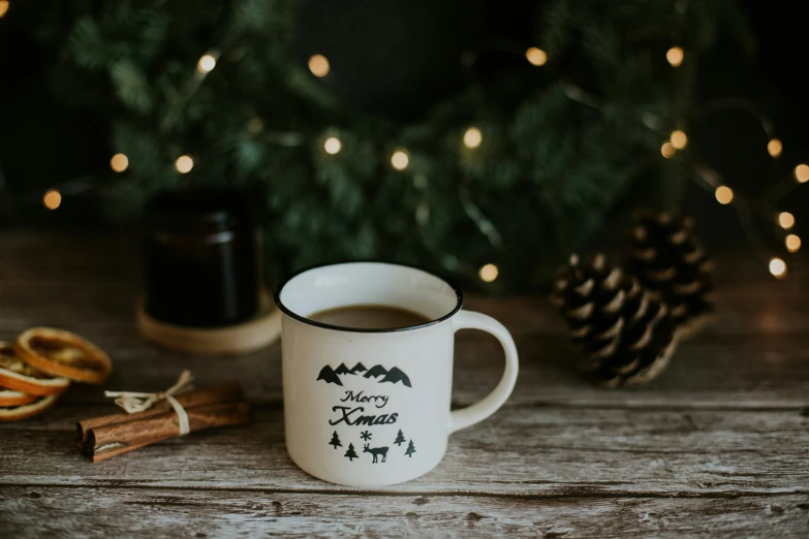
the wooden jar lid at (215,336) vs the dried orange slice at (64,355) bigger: wooden jar lid
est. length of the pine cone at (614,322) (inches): 3
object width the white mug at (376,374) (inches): 4
